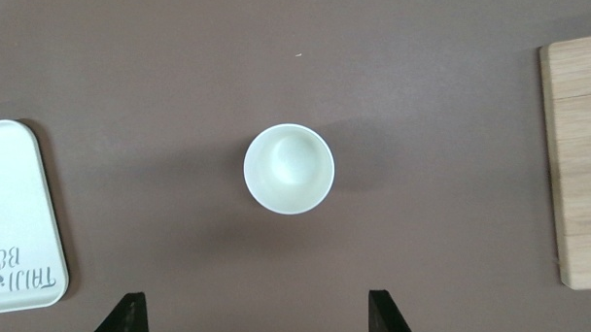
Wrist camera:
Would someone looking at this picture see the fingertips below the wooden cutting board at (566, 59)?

yes

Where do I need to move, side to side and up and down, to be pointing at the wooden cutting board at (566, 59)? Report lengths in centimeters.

27.4 right, 13.1 up

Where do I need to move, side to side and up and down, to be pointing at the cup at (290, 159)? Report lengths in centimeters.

2.1 right, 3.4 up

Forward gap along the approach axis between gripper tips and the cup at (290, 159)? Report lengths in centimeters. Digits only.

23.6

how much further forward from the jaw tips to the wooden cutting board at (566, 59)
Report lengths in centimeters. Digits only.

19.3

